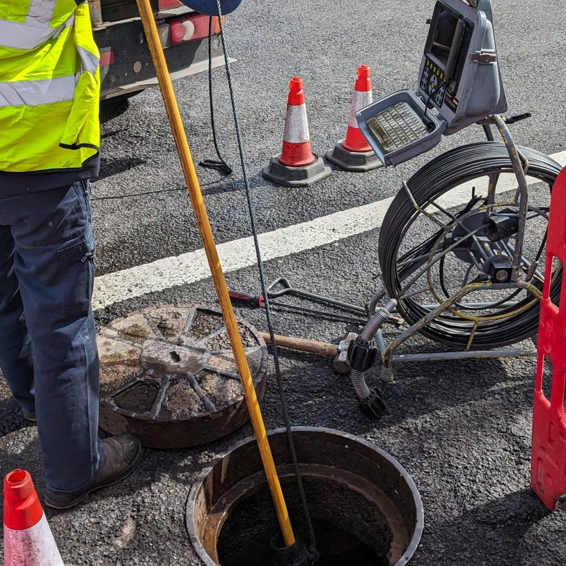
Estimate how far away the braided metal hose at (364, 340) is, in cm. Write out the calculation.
Edges: (390, 299), (361, 398)
Physical size ≈ 39.8 cm
Size in the image = sqrt((390 - 361)^2 + (398 - 299)^2) = 103 px
Focal length ≈ 820 px
Distance from the camera = focal length * physical size / size in the image = 820 * 39.8 / 103 = 316.9 cm
